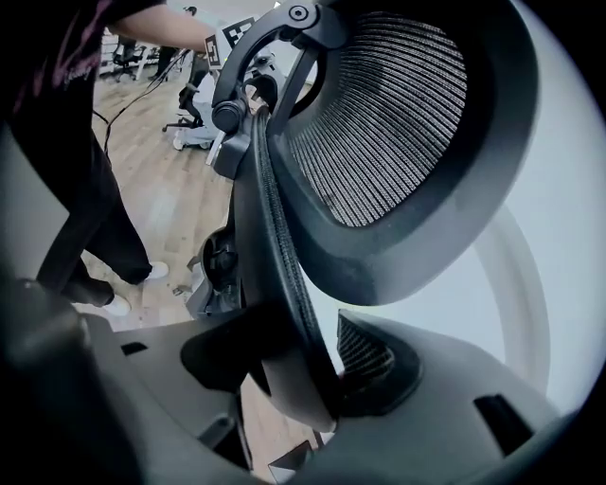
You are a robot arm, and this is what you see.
true distance the surface at (186, 152) to the surface at (187, 147): 9.8 centimetres
range to the surface at (186, 152): 116.8 centimetres
camera depth of the surface at (187, 147): 119.4 centimetres
